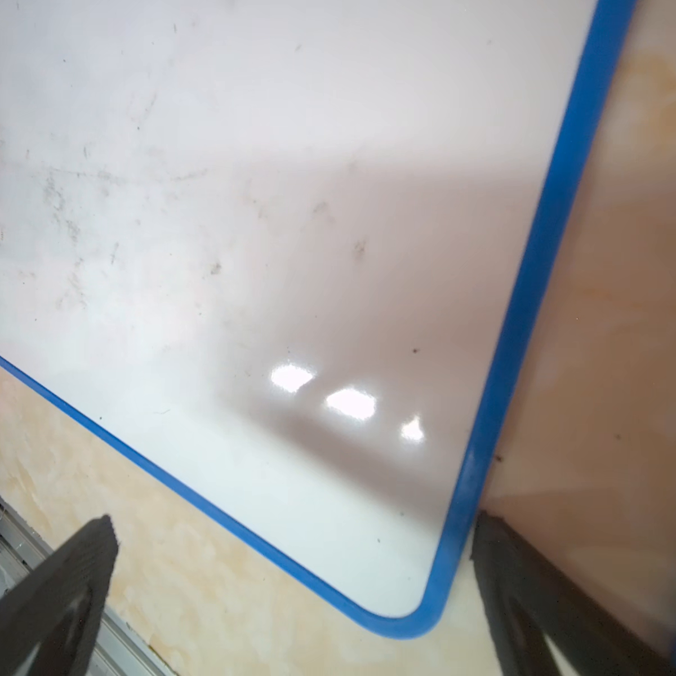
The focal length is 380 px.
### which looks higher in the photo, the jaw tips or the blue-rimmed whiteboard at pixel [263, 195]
the blue-rimmed whiteboard at pixel [263, 195]

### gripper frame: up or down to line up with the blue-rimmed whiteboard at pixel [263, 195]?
up

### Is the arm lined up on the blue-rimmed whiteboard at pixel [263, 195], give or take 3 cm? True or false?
false

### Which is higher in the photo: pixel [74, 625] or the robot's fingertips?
the robot's fingertips

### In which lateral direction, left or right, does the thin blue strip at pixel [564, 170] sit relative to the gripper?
right

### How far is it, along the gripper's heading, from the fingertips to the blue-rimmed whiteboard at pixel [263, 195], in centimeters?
around 5.7 cm

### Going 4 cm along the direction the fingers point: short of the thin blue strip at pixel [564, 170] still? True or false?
false

